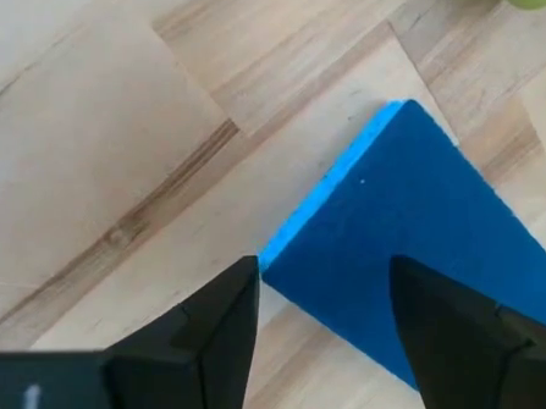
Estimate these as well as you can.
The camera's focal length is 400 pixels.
sensor-to-point 413,142 distance (centimetres) = 10
line length point 281,126 to point 476,34 (centimetres) = 7
line length point 147,115 to point 15,299 (centimetres) = 6
depth reading for point 15,299 (centimetres) = 10
